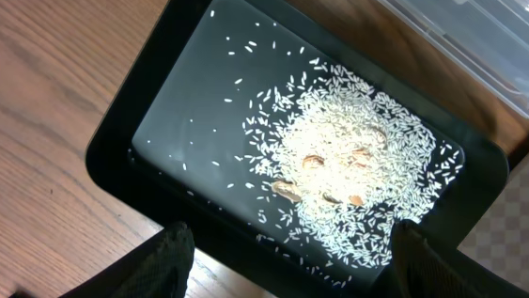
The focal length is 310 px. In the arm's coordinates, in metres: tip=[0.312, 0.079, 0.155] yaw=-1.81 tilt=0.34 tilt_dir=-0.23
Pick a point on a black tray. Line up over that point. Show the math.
Black tray: pixel (146, 180)
Where the gripper would land: (288, 147)
Gap right in the picture: about -0.123 m
Gap up in the picture: about -0.031 m
Picture right, in the arm's axes = (cos(yaw), sin(yaw)) = (cos(-1.81), sin(-1.81)) = (-0.237, -0.972)
Picture up, in the arm's axes = (-sin(yaw), cos(yaw)) = (0.972, -0.237)
Move = gap right * picture right + gap up * picture up = -0.123 * (-0.237, -0.972) + (-0.031) * (0.972, -0.237) = (-0.001, 0.127) m
Target = tip + move = (0.312, 0.079) + (-0.001, 0.127) = (0.311, 0.206) m
Distance to move = sqrt((-0.001)^2 + 0.127^2) = 0.127 m
Lined up already (within 0.02 m)? 0.127 >= 0.02, so no
